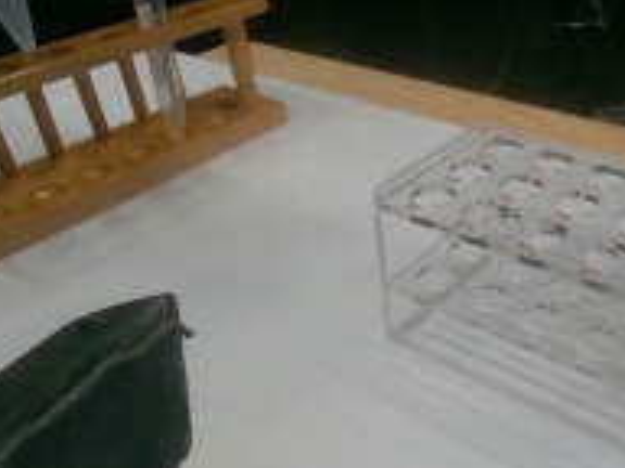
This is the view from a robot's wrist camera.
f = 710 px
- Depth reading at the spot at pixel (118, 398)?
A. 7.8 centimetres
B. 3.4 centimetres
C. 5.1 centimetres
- A
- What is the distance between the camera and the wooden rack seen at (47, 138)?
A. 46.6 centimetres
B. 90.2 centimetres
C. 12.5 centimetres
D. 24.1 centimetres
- A
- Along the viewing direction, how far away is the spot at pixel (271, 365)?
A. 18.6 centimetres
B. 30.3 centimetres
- B
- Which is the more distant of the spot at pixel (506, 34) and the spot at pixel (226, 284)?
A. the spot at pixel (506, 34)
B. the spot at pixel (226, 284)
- A
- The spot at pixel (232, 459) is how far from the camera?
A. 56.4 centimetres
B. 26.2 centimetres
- B
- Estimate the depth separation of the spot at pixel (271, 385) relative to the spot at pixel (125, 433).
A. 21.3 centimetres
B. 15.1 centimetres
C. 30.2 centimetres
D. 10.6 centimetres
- A
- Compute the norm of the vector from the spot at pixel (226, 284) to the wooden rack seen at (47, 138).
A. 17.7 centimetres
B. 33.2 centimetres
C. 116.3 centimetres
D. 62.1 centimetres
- A
